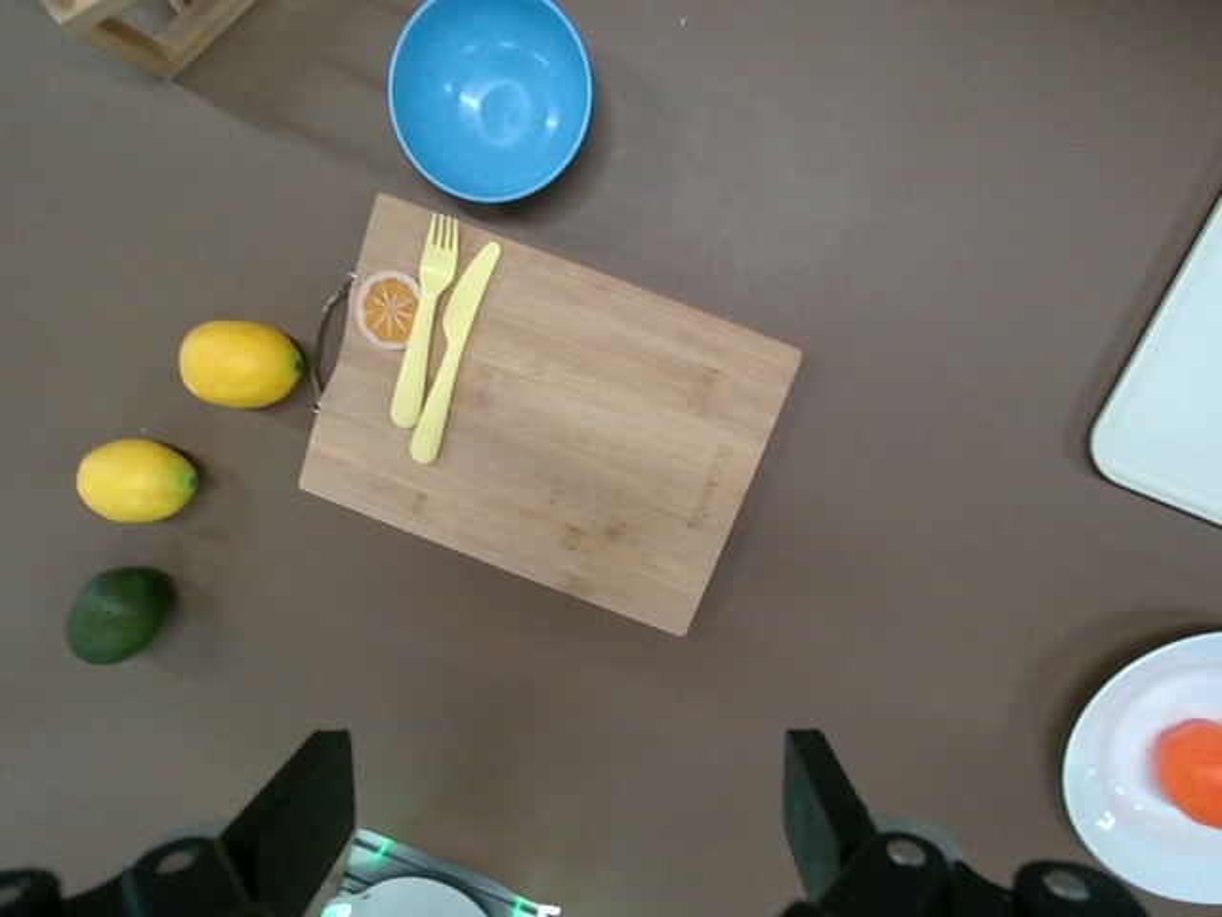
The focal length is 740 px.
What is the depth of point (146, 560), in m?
0.623
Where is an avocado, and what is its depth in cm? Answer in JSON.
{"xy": [117, 614], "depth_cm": 57.4}
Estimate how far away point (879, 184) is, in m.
0.515
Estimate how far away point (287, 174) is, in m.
0.548
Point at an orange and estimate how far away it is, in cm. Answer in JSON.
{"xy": [1196, 770], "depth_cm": 54.0}
